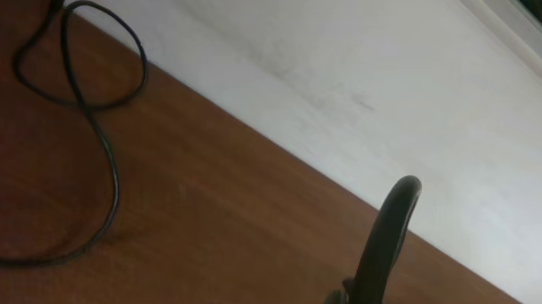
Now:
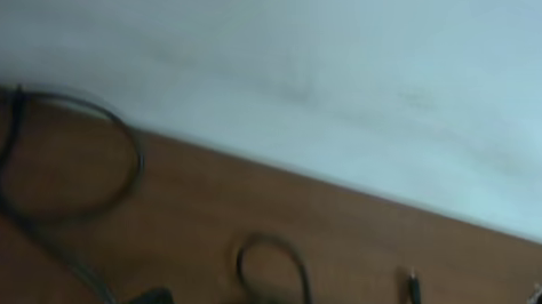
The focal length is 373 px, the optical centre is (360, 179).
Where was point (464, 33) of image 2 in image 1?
[404, 68]
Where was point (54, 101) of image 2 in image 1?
[81, 14]
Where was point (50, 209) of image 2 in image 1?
[61, 95]
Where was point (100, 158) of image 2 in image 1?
[108, 70]
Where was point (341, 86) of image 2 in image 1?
[314, 77]
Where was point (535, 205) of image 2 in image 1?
[428, 210]
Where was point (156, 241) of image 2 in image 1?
[138, 146]
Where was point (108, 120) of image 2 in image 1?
[121, 44]
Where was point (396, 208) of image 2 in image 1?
[327, 184]
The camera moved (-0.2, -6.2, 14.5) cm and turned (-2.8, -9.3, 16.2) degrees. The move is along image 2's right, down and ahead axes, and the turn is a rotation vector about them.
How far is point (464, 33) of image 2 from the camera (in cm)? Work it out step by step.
Match in image 1: (404, 68)
Lens distortion: small
With the camera's turn undone = (404, 68) rotated by (2.8, 9.3, -16.2) degrees = (430, 28)
Shift in x = 430 - 464 = -34 px
Pixels from centre = 430 - 360 = 70 px
Depth = (focal length * move right - pixels from centre * move ahead) / shift = (373 * (-0.2) - 70 * 14.5) / (-34) = (-74.6 - 1015) / (-34) = -1089.6 / (-34) = 32.0 cm
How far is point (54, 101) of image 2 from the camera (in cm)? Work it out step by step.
Match in image 1: (81, 14)
Lens distortion: small
With the camera's turn undone = (81, 14) rotated by (2.8, 9.3, -16.2) degrees = (129, 80)
Shift in x = 129 - 54 = 75 px
Pixels from centre = 129 - 360 = -231 px
Depth = (focal length * move right - pixels from centre * move ahead) / shift = (373 * (-0.2) - (-231) * 14.5) / 75 = (-74.6 - (-3349.5)) / 75 = 3274.9 / 75 = 43.7 cm
